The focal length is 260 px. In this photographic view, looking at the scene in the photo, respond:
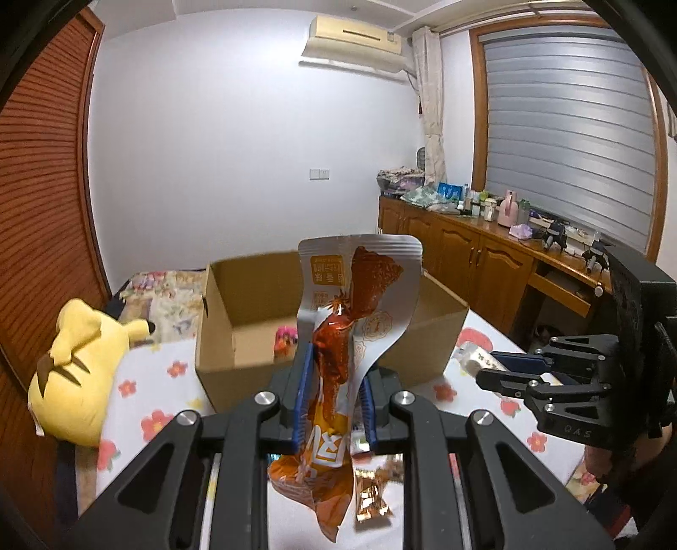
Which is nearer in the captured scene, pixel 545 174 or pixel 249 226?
pixel 545 174

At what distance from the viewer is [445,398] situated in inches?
11.98

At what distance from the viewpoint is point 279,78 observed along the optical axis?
1.507 metres

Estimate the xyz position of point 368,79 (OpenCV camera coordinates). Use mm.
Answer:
(279, -1731, 1730)

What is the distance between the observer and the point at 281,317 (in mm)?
457

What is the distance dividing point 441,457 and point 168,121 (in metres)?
2.158

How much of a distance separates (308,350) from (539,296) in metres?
1.643

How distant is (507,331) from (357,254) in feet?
5.009

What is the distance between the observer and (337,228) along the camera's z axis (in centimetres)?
227.0

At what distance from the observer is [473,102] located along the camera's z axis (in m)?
1.431

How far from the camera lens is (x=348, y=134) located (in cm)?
191.5

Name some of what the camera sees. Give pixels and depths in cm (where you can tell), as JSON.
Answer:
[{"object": "orange-and-silver snack pouch", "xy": [339, 339], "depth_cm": 10.0}, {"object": "yellow plush toy", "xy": [81, 372]}]

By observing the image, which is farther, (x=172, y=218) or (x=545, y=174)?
(x=172, y=218)

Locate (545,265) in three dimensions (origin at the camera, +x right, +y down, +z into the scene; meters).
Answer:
(1.068, -0.076, 1.007)

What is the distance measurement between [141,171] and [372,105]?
1.956 m

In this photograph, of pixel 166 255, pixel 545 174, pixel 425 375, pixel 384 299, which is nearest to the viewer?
pixel 384 299

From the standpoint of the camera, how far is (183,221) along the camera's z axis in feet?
5.640

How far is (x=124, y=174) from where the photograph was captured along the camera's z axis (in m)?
1.348
